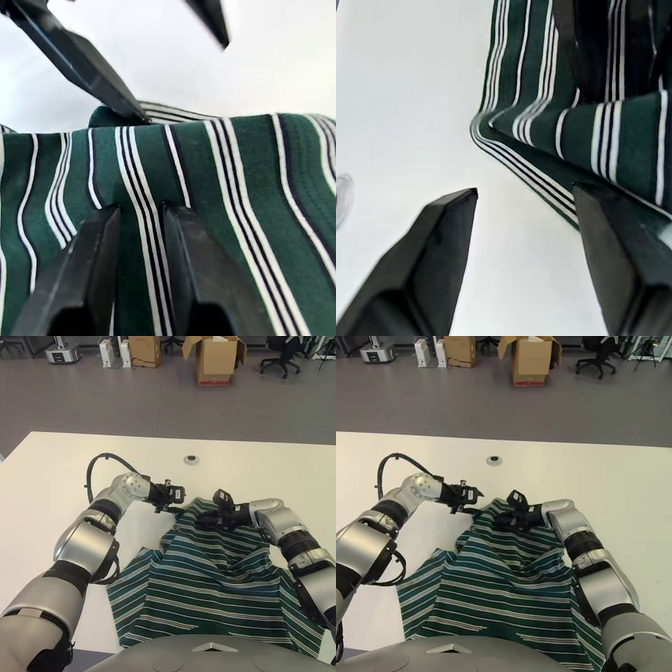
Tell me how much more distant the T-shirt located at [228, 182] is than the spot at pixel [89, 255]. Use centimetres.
3.9 cm
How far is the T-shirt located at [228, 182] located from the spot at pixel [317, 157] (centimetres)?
4.3 cm
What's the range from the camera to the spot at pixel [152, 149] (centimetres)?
10.4 cm
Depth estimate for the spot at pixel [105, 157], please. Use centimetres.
10.4 cm
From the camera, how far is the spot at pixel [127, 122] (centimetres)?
11.3 cm
